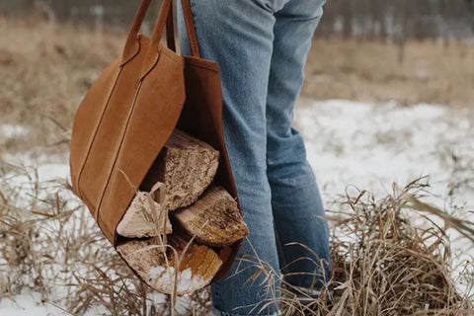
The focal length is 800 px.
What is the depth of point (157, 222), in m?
1.63
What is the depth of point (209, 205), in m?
1.71
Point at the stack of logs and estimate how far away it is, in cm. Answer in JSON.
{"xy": [180, 219], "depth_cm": 172.5}
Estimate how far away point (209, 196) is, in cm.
172.7
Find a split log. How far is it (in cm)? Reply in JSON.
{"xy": [168, 261], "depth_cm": 172.0}
